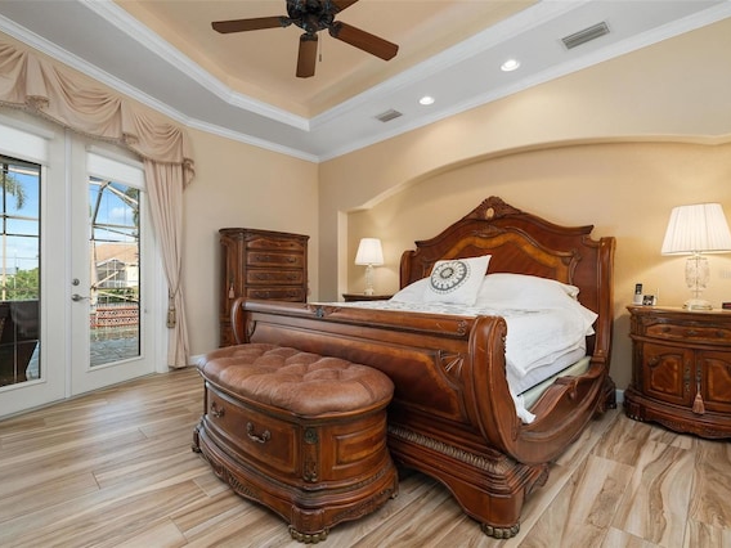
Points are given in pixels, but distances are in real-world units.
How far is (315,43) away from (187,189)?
2470mm

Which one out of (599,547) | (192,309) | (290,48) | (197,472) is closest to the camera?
(599,547)

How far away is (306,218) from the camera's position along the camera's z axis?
17.7 ft

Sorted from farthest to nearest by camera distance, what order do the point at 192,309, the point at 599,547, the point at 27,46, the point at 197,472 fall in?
the point at 192,309, the point at 27,46, the point at 197,472, the point at 599,547

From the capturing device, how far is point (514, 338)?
180 centimetres

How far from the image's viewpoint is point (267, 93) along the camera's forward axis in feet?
13.8

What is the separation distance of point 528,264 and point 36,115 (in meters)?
4.35

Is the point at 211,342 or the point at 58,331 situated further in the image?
the point at 211,342

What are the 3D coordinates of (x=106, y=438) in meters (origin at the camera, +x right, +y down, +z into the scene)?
(-1.70, 1.08, 2.29)

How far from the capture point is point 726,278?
271cm

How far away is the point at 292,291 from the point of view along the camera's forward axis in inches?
181

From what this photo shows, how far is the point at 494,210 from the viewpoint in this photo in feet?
12.2

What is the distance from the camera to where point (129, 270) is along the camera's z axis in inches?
143

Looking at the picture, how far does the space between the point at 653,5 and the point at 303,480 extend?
145 inches

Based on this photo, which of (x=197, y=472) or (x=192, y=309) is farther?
(x=192, y=309)

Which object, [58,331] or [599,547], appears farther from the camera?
[58,331]

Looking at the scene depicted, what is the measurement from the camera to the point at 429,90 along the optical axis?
3.57 meters

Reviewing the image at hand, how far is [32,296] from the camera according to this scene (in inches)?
111

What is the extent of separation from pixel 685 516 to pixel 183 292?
432 centimetres

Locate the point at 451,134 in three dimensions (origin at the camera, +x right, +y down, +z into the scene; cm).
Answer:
(93, -152, 394)

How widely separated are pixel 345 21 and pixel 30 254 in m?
3.30

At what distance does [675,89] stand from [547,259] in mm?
1509

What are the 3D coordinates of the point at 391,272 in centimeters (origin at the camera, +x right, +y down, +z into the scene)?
(34, -3, 479)
